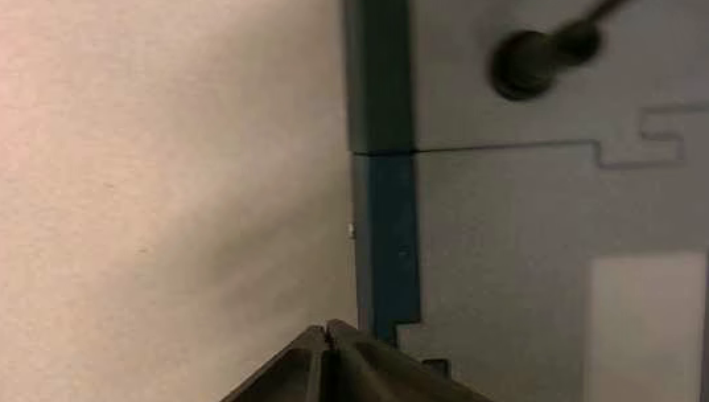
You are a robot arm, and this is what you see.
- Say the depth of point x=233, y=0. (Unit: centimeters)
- 19.5cm
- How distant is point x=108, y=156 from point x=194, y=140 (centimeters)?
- 3.1cm
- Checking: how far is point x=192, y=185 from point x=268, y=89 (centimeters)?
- 4.3cm
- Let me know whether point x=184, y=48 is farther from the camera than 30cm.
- no
